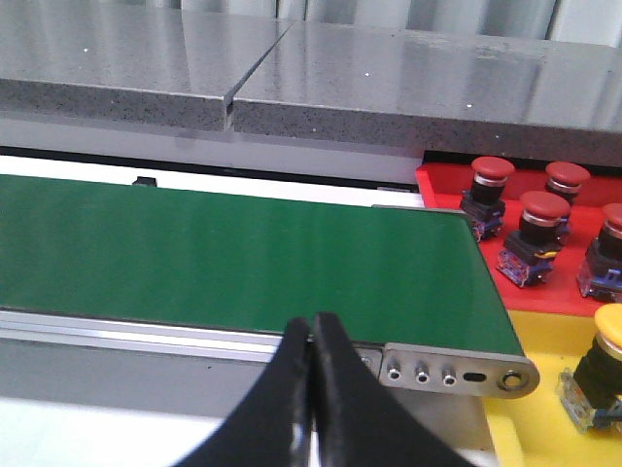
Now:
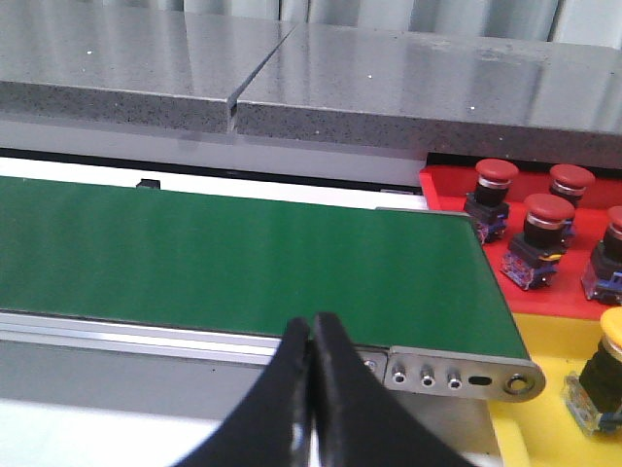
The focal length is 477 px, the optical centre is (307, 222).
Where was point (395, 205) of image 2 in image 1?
[391, 203]
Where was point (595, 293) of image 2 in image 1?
[590, 290]
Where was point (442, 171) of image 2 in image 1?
[439, 169]
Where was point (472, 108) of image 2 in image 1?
[469, 106]
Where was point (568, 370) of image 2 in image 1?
[562, 366]
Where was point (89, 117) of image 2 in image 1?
[86, 114]
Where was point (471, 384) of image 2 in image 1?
[466, 381]
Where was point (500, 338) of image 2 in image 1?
[494, 334]
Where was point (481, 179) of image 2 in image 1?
[477, 177]
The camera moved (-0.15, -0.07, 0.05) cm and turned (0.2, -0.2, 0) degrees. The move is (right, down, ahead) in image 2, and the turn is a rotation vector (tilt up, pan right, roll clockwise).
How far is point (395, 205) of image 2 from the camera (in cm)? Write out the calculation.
Same point in image 1: (391, 203)
Lens distortion: small
With the camera's turn undone = (391, 203) rotated by (-0.2, 0.2, 0) degrees = (393, 205)
Parallax in x = 393 - 395 = -2 px, too small to triangulate
Depth by eye ~ 53.9 cm
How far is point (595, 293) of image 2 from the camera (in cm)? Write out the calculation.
Same point in image 1: (590, 290)
Lens distortion: small
With the camera's turn undone = (590, 290) rotated by (-0.2, 0.2, 0) degrees = (592, 292)
Parallax in x = 592 - 595 = -3 px, too small to triangulate
Depth by eye ~ 39.8 cm
